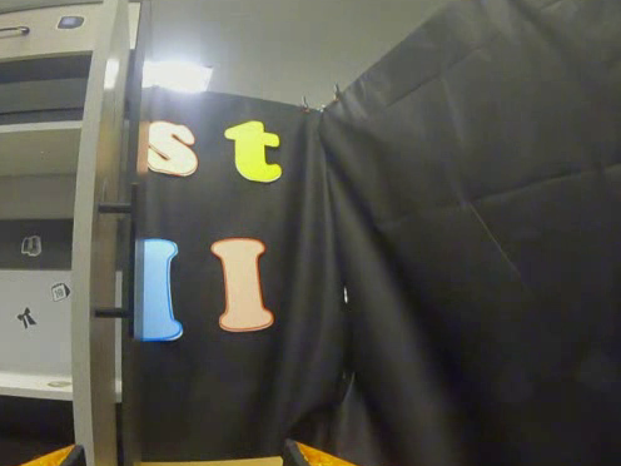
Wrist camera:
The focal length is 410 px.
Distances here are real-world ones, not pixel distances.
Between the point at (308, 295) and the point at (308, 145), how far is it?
0.63 m.

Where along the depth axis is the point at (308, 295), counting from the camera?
1.25 m.

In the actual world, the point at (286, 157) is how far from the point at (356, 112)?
0.32 m.

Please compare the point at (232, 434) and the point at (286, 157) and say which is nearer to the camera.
The point at (232, 434).

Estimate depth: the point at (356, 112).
1.30 m.

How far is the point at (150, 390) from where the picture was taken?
0.97 m.

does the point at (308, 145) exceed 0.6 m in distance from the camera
Yes.

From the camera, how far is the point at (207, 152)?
1.26 m.

